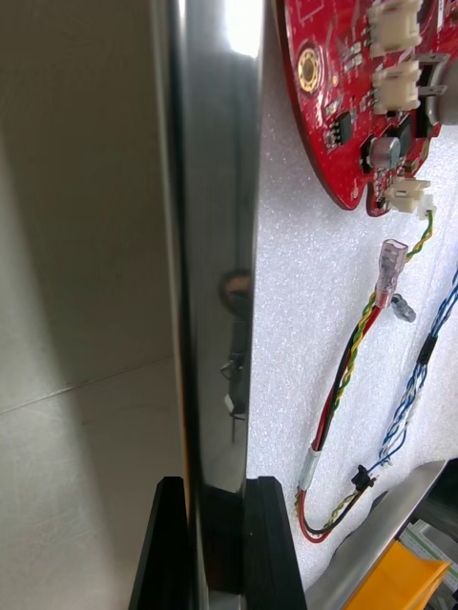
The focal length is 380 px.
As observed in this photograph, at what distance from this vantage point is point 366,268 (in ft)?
0.591

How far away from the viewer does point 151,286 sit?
10.9 cm

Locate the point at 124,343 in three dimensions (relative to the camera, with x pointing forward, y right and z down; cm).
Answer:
(11.1, -2.8, 1.1)

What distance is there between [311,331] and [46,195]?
127 millimetres

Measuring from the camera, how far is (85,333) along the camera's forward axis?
0.333 ft

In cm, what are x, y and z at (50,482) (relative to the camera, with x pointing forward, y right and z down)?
(11.4, -5.2, 5.5)

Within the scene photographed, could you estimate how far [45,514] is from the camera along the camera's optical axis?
0.386ft

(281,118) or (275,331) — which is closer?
(281,118)

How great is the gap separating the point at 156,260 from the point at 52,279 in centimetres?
2.8

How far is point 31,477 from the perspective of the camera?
109 mm

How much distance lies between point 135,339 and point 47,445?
0.129 feet

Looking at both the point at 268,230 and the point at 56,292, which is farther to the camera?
the point at 268,230

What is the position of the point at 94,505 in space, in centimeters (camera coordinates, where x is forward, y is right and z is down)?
(13.1, -4.4, 7.1)

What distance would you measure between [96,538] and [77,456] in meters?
0.045

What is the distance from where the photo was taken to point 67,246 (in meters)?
0.089

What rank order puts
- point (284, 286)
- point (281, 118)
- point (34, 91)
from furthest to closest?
point (284, 286) > point (281, 118) > point (34, 91)

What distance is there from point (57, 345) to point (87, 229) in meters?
0.032

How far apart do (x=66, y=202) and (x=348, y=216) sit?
0.376 ft

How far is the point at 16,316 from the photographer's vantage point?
0.088 m

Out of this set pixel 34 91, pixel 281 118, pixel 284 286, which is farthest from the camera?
pixel 284 286

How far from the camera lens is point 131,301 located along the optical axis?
0.350 feet

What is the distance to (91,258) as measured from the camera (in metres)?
0.094

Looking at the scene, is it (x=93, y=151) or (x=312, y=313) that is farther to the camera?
(x=312, y=313)
